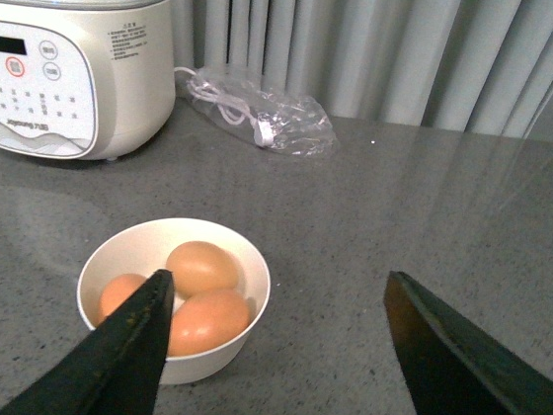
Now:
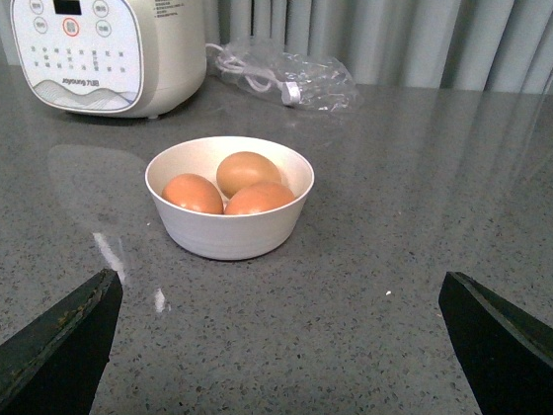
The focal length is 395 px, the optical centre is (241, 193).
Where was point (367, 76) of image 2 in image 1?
[347, 108]
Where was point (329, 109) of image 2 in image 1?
[303, 154]
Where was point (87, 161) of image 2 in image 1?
[29, 222]
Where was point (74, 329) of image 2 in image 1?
on the gripper
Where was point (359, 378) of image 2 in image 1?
out of view
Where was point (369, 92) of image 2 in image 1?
[348, 129]
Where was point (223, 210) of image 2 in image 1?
hidden
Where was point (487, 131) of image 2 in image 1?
[464, 190]
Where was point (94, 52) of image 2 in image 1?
[42, 95]
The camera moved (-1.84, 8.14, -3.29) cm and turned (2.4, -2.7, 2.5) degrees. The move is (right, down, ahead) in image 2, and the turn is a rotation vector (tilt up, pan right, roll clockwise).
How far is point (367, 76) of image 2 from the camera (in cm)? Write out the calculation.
Same point in image 1: (347, 108)
Lens distortion: small
Corrected for the turn = (347, 108) rotated by (-2.4, 2.7, -2.5) degrees = (363, 119)
Parallax in y = 119 - 76 = 43 px
Pixels from centre = 119 - 193 = -74 px
Depth = (focal length * move down - pixels from centre * move ahead) / parallax = (395 * 8.14 - (-74) * (-3.29)) / 43 = (3215.3 - 243.46) / 43 = 2971.84 / 43 = 69.1 cm
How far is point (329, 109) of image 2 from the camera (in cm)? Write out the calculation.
Same point in image 1: (303, 154)
Lens distortion: small
Corrected for the turn = (303, 154) rotated by (-2.4, 2.7, -2.5) degrees = (321, 167)
Parallax in y = 167 - 109 = 58 px
Pixels from centre = 167 - 193 = -26 px
Depth = (focal length * move down - pixels from centre * move ahead) / parallax = (395 * 8.14 - (-26) * (-3.29)) / 58 = (3215.3 - 85.54) / 58 = 3129.76 / 58 = 54.0 cm
